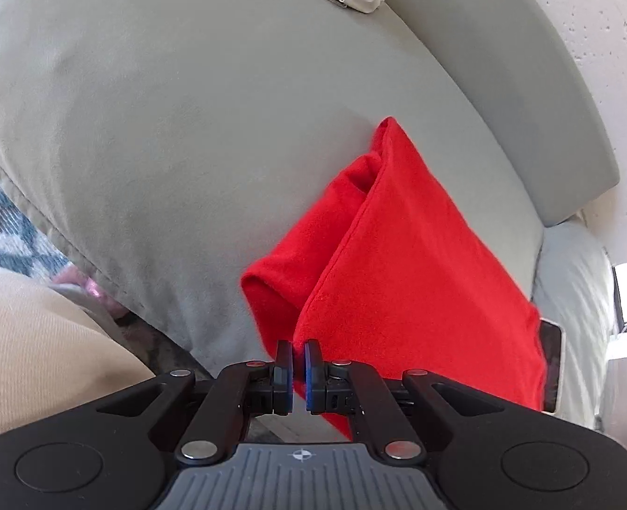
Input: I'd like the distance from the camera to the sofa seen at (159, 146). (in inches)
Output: ~6.7 inches.
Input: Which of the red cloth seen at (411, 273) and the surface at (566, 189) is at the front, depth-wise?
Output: The red cloth seen at (411, 273).
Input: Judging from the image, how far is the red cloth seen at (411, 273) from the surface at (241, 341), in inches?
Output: ~4.9 inches.
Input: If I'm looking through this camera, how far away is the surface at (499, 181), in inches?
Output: ~20.4 inches.
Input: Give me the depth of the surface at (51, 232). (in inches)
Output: ~6.9 inches.
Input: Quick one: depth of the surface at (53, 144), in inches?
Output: ~5.7 inches.
